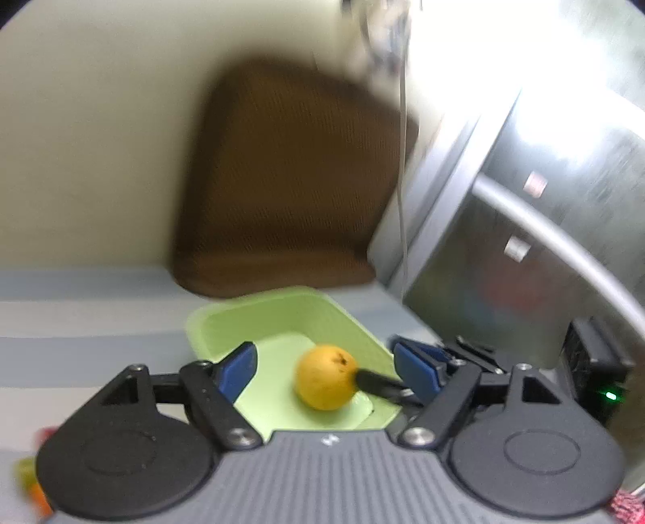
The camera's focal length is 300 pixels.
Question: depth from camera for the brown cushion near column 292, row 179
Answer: 15.3 inches

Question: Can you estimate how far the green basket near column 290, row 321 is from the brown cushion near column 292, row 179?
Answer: 7.4 inches

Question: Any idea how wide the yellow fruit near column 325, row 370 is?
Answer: 2.1 inches

